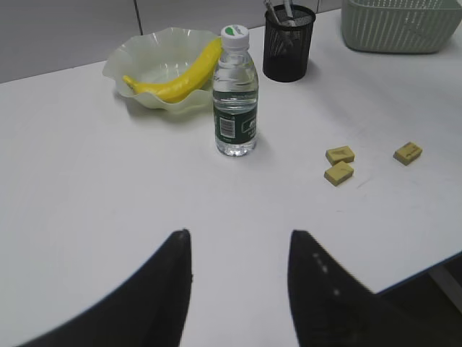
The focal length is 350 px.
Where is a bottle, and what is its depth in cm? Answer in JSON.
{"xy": [234, 76], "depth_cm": 40.9}
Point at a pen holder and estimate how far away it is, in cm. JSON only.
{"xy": [287, 43], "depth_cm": 56.9}
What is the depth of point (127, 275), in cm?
37.4
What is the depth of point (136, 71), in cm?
61.4
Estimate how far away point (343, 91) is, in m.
0.595
